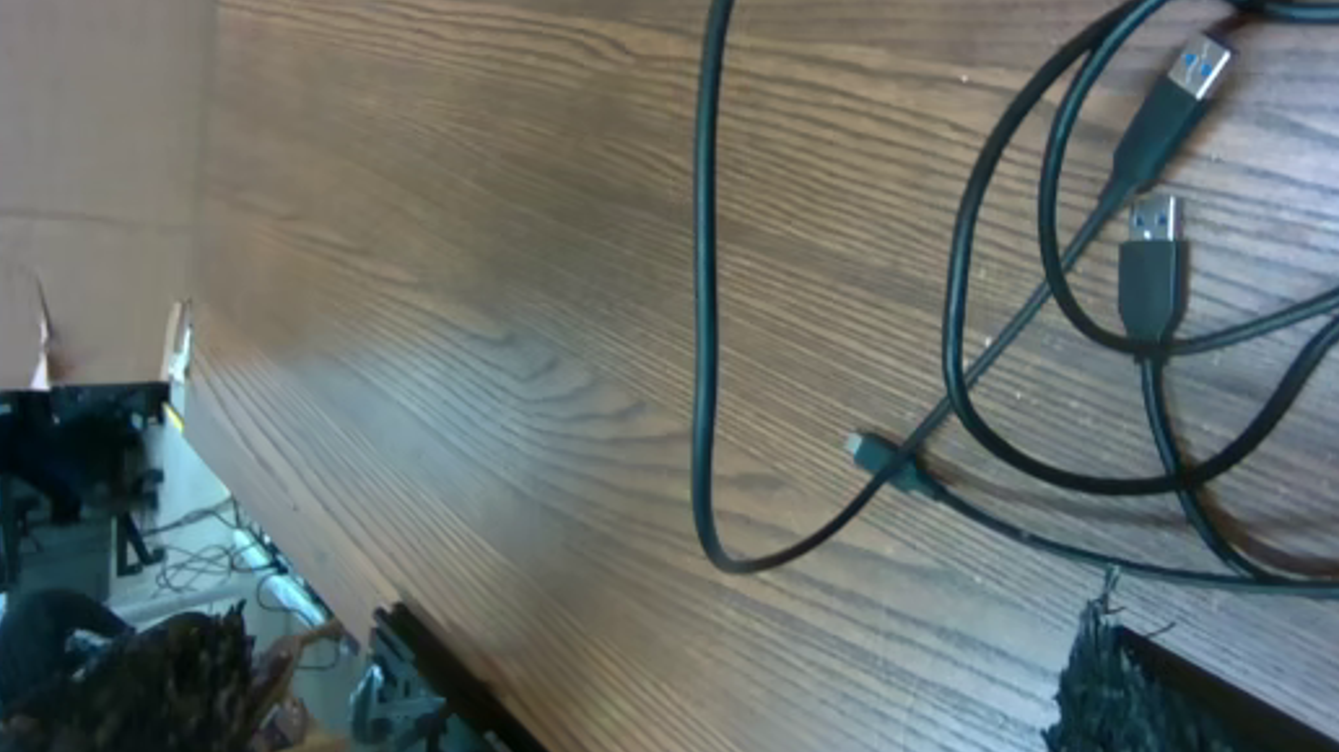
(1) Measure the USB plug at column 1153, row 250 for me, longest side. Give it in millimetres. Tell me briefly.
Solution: It comes to about 42 mm.
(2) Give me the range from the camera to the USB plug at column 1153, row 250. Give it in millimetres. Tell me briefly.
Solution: About 237 mm.
